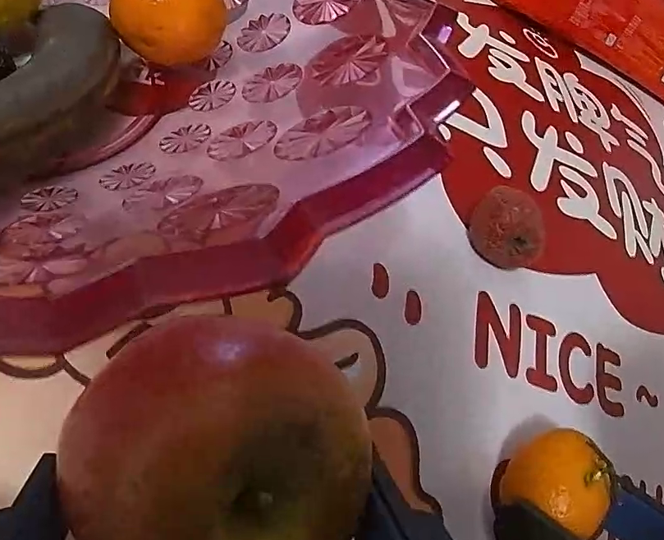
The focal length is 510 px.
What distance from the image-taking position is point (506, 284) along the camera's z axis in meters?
0.20

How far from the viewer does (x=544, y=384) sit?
187 millimetres

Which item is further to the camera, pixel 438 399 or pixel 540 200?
pixel 540 200

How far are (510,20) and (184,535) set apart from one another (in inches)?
16.59

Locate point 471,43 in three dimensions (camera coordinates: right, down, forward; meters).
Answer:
(0.099, -0.149, 0.305)

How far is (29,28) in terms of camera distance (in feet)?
0.50

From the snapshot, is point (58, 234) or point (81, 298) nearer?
point (81, 298)

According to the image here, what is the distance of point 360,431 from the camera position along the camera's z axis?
0.10 meters

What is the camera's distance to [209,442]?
7.6 cm

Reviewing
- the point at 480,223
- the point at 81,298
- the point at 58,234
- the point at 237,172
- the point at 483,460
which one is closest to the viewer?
the point at 81,298

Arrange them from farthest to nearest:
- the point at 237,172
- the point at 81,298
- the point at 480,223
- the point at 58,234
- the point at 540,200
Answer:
the point at 540,200
the point at 480,223
the point at 237,172
the point at 58,234
the point at 81,298

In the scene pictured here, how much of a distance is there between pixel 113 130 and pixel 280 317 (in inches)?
3.64

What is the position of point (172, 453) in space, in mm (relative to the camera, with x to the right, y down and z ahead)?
(-25, 29, 73)

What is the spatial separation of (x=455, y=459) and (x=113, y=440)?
0.12m

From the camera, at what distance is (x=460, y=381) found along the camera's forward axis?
172 millimetres

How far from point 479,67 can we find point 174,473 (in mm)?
295

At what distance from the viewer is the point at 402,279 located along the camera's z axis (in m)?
0.18

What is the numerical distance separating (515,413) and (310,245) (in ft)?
0.41

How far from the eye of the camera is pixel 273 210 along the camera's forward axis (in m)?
0.10

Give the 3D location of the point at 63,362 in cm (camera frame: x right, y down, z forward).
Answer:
(-7.5, 2.5, 12.7)

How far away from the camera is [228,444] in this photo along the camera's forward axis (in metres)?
0.08

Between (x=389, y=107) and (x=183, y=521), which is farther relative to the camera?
(x=389, y=107)

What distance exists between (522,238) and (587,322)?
0.202 ft
